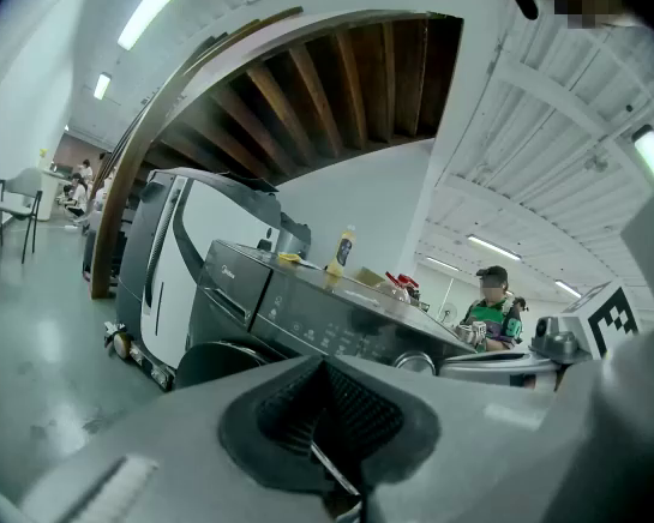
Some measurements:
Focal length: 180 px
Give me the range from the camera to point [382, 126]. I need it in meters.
1.35
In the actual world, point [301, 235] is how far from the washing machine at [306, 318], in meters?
1.16
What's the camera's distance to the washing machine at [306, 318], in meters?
0.28
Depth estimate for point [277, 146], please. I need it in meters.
1.42
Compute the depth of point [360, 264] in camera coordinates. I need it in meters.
1.49
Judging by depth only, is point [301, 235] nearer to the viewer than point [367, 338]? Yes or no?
no
